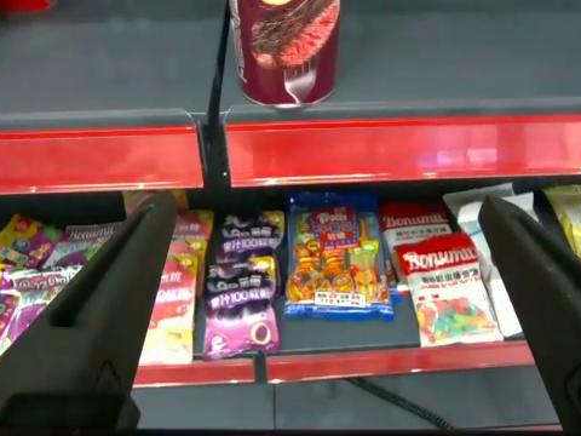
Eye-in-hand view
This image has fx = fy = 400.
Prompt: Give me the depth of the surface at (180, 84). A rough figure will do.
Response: About 11 inches.

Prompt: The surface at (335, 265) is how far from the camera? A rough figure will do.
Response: I'd say 24 inches.

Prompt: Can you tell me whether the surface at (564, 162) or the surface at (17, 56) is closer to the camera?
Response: The surface at (564, 162).

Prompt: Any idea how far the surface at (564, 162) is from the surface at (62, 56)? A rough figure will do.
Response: Somewhere around 14 inches.

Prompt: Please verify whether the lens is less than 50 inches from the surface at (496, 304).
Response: Yes.

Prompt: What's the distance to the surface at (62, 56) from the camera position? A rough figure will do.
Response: Its depth is about 12 inches.

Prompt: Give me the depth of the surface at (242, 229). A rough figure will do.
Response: It's 27 inches away.

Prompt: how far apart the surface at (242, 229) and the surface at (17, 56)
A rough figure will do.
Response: They're about 16 inches apart.

